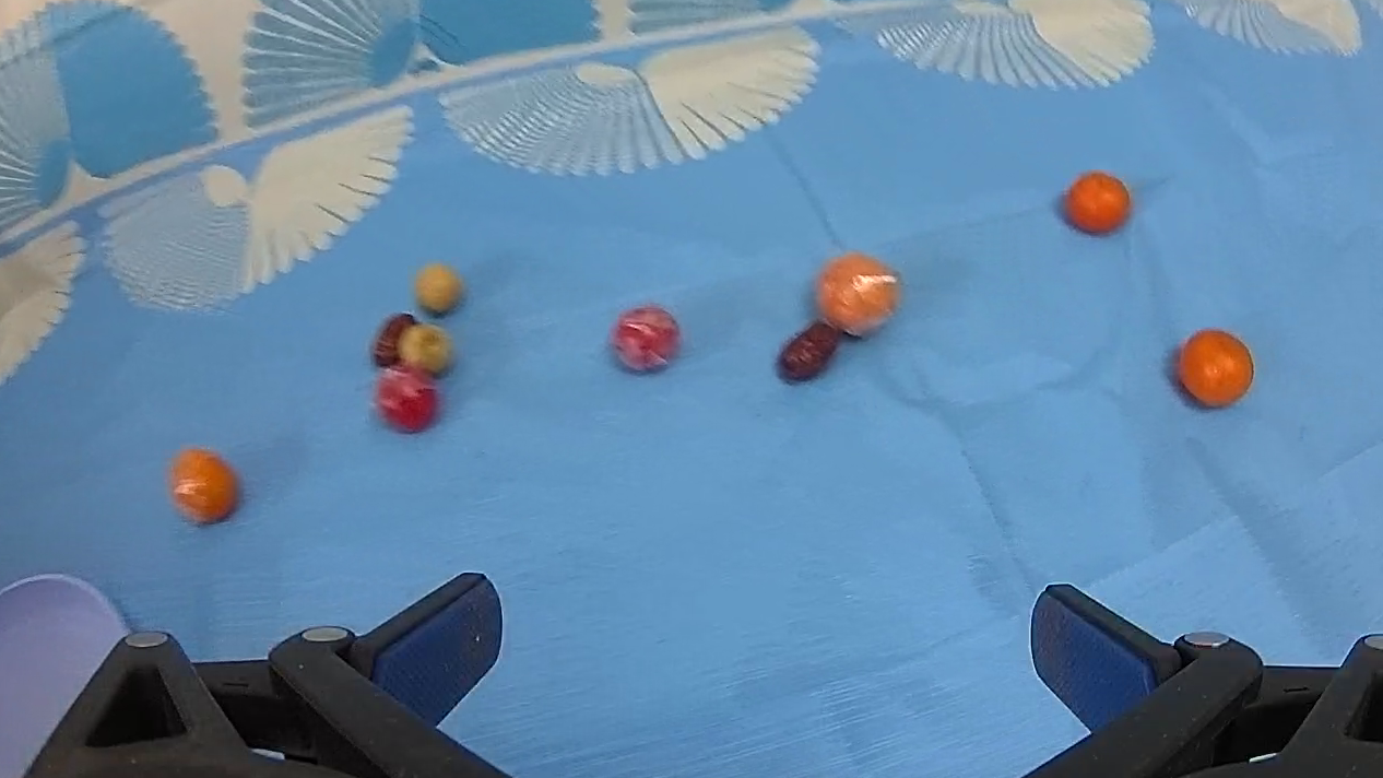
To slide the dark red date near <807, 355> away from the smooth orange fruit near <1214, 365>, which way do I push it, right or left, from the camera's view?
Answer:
left
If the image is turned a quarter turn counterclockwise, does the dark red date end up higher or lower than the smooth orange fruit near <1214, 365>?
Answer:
lower
